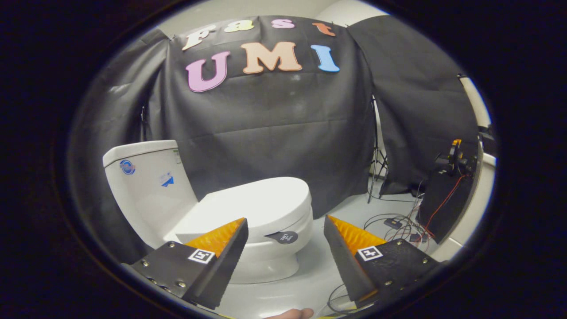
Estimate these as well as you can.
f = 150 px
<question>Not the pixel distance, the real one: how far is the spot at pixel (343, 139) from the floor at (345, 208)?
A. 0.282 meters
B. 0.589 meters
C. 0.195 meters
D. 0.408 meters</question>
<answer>B</answer>
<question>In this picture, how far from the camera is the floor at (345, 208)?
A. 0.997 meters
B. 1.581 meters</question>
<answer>A</answer>
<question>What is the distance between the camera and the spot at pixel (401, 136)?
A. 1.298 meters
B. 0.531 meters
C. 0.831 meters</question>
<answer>C</answer>
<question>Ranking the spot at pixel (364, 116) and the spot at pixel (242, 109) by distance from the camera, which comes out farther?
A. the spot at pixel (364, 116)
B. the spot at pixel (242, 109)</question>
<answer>A</answer>
